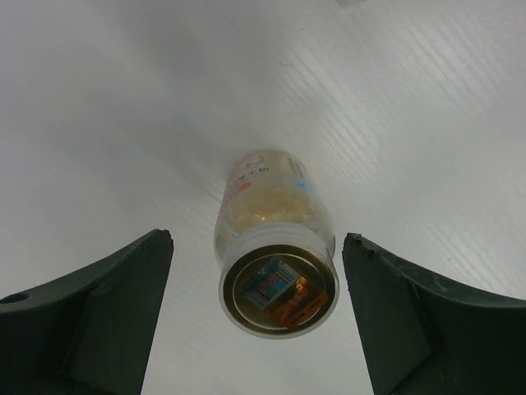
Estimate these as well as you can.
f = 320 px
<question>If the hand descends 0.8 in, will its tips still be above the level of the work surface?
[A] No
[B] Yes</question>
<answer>B</answer>
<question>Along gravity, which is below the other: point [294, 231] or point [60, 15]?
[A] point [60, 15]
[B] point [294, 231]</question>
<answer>A</answer>
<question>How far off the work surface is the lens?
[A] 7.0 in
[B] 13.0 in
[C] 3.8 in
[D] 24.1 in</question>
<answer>A</answer>
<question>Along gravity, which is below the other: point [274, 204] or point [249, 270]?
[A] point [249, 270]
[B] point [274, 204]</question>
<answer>B</answer>
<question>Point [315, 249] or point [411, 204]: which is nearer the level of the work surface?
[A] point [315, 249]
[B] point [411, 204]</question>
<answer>B</answer>
